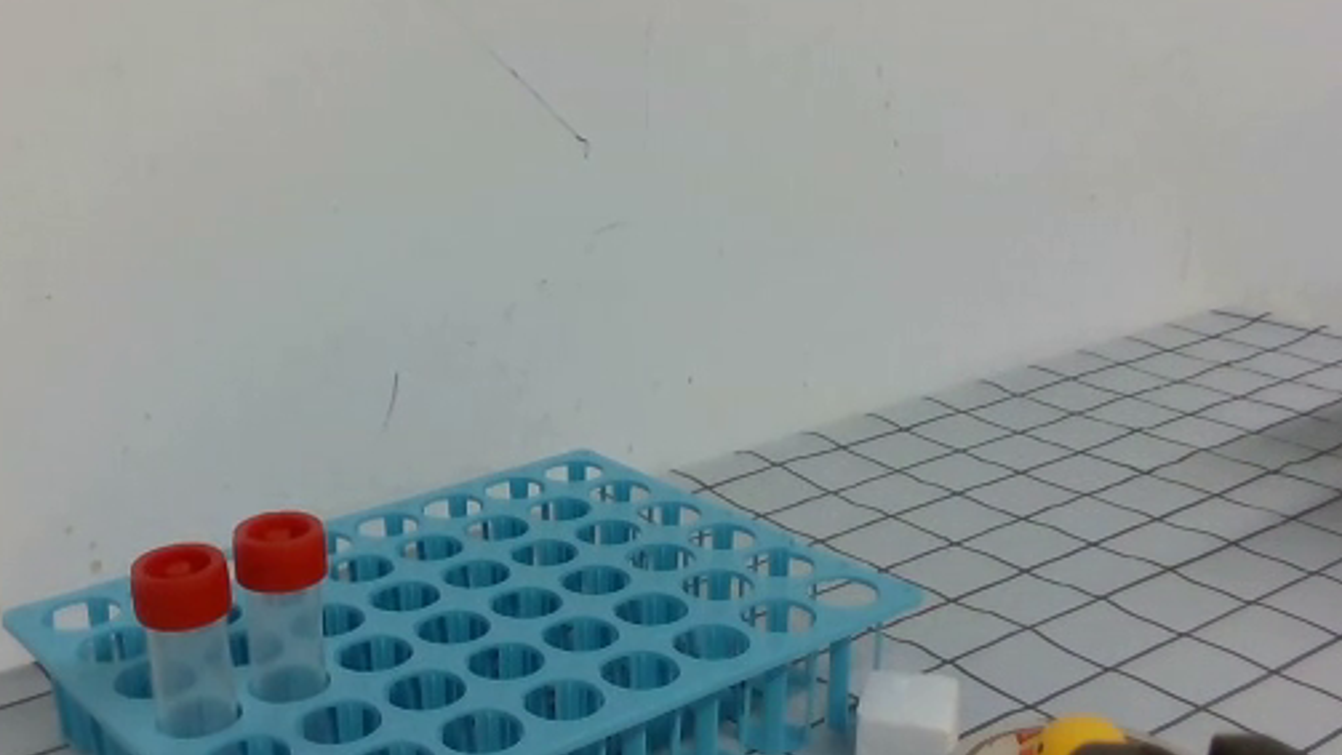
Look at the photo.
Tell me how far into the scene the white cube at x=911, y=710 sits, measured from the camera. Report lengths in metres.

roughly 0.590 metres

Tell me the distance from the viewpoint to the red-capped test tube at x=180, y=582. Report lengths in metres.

roughly 0.491 metres

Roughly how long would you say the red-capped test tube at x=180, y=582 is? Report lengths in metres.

roughly 0.060 metres

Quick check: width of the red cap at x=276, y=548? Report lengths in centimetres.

roughly 2.9 centimetres

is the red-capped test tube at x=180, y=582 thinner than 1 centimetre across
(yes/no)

no

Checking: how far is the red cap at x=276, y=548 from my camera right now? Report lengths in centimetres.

roughly 51.3 centimetres

